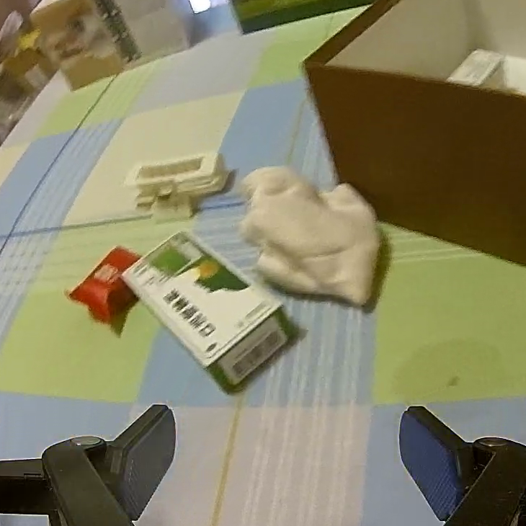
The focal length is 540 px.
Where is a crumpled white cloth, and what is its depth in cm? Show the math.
Location: (314, 243)
Endpoints: (295, 293), (318, 190)
Apparent size = sqrt((318 - 295)**2 + (293 - 190)**2) = 106 px
Actual size ~ 6.5 cm
Distance = focal length * actual size / apparent size = 540 * 6.5 / 106 = 33.1 cm
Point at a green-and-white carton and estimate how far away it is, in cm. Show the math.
Location: (212, 308)
Endpoints: (175, 337), (243, 274)
Apparent size = sqrt((243 - 175)**2 + (337 - 274)**2) = 93 px
Actual size ~ 5.4 cm
Distance = focal length * actual size / apparent size = 540 * 5.4 / 93 = 31.4 cm
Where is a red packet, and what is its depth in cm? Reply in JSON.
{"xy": [104, 282], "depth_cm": 36.3}
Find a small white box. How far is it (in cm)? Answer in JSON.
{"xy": [113, 14], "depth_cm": 58.7}
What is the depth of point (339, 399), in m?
0.28
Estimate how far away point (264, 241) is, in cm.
32.3
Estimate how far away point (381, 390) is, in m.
0.28
